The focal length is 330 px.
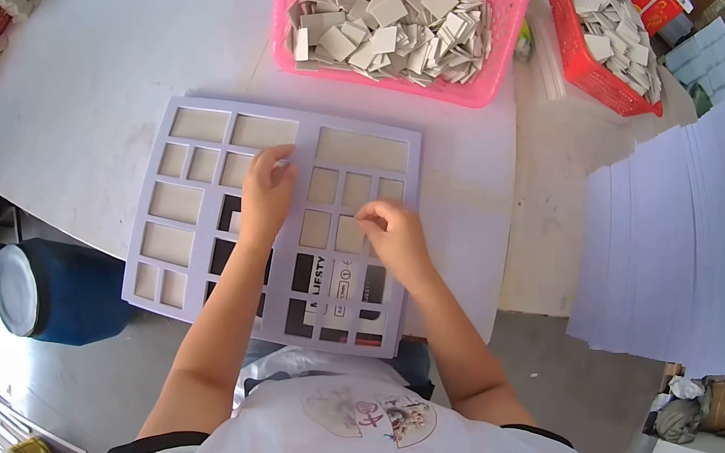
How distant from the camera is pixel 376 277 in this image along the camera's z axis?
47.1 centimetres

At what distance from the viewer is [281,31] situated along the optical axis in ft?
1.43

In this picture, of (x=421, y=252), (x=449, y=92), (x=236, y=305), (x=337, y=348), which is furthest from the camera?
(x=449, y=92)

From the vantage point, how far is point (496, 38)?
468 millimetres

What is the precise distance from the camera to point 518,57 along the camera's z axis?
0.60m

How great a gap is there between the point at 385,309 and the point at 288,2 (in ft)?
1.61

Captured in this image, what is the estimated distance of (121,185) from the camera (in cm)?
45.5

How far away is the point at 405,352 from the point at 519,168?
41.1 centimetres

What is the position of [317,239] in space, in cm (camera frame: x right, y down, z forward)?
(-6.4, 1.9, 46.3)

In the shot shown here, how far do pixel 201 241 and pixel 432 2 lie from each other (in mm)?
536

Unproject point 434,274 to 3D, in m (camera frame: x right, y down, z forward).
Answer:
(0.090, 0.060, 0.399)

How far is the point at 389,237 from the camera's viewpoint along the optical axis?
0.40 m

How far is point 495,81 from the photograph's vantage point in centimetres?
49.4

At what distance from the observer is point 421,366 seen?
531mm

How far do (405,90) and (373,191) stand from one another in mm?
177

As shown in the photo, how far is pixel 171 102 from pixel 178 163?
11.6 centimetres

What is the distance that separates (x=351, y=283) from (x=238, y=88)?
15.08 inches

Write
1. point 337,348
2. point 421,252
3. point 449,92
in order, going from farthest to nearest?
1. point 449,92
2. point 337,348
3. point 421,252

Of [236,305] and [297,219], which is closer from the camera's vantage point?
[236,305]

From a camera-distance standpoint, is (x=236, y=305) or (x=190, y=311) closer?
(x=236, y=305)

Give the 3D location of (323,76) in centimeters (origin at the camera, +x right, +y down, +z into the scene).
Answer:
(-5.9, -23.6, 47.6)

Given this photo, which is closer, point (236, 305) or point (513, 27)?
point (236, 305)

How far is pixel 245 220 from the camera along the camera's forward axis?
0.39m
